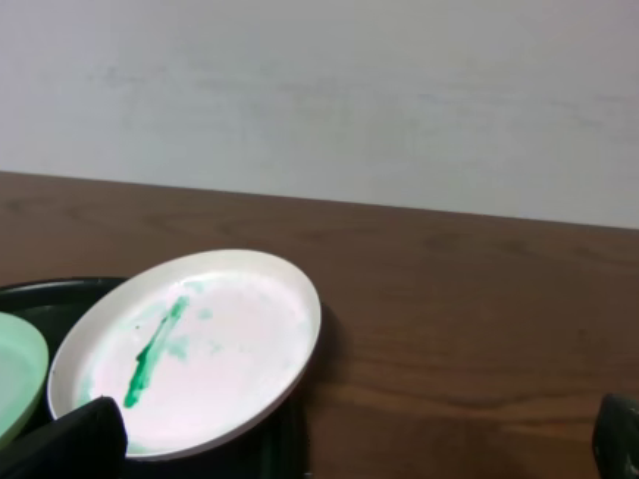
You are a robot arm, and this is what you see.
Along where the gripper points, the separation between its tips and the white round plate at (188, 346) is 215 mm.
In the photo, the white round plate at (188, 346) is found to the left of the gripper.
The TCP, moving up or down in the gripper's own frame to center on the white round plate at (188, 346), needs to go 126 mm down.
